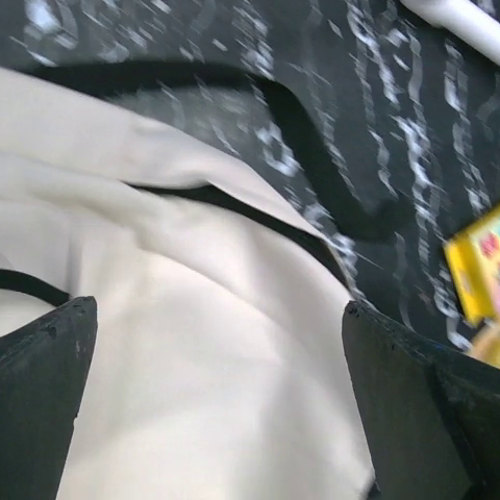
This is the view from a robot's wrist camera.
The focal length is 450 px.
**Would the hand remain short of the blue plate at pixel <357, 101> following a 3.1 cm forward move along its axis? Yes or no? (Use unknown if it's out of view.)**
unknown

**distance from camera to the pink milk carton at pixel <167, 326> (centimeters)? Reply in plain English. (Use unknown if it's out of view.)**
unknown

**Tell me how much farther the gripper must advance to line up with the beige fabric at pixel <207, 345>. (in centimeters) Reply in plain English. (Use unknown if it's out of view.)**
Still 5.4 cm.

